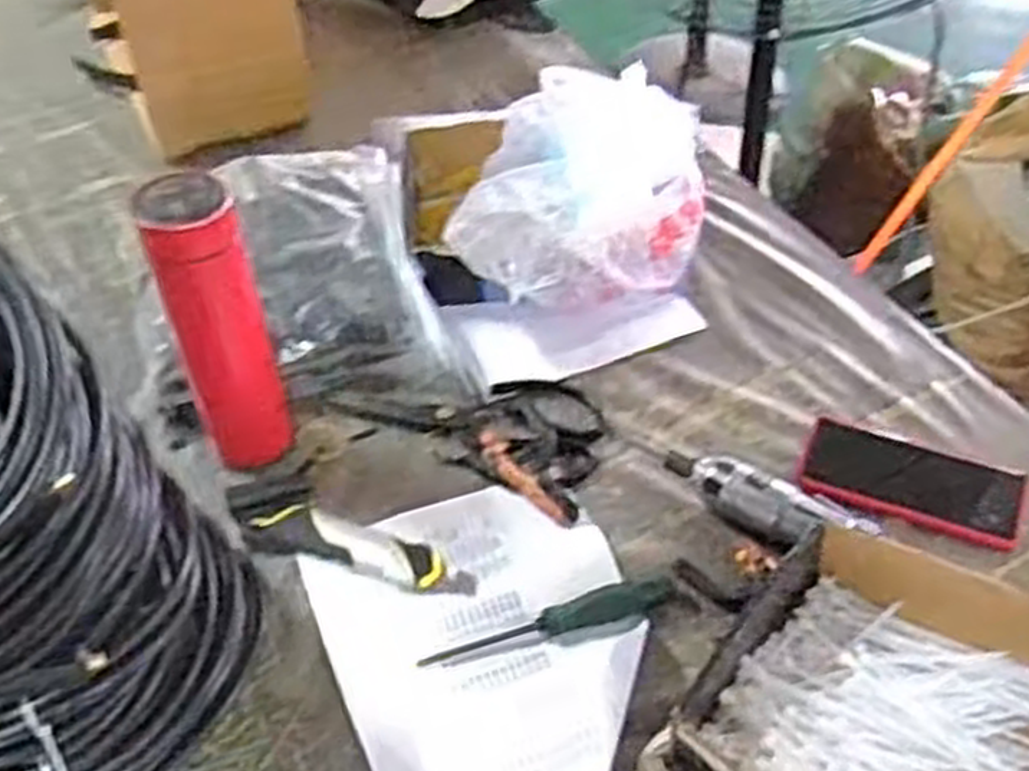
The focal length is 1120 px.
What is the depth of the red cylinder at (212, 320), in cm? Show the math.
Edges: (172, 172), (261, 469)
True size: about 22.4 cm
Size in the image = sqrt((261 - 172)^2 + (469 - 172)^2) = 310 px
Distance = focal length * true size / size in the image = 1120 * 22.4 / 310 = 80.9 cm
